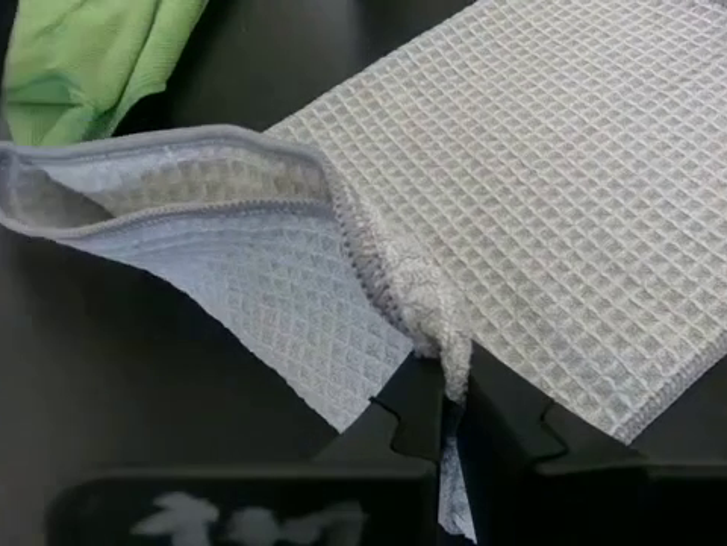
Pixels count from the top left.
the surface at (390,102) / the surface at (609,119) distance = 10.1 cm.
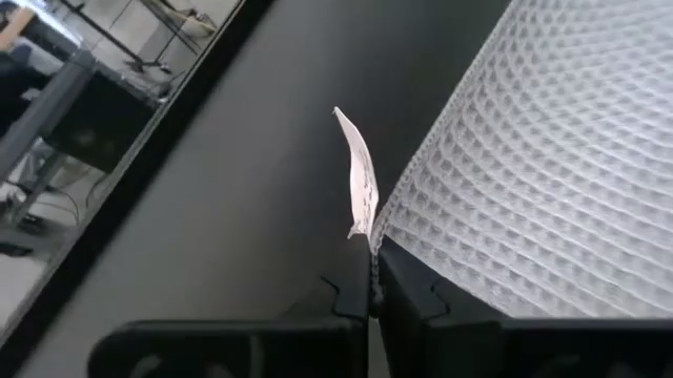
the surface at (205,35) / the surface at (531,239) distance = 296.8 cm.
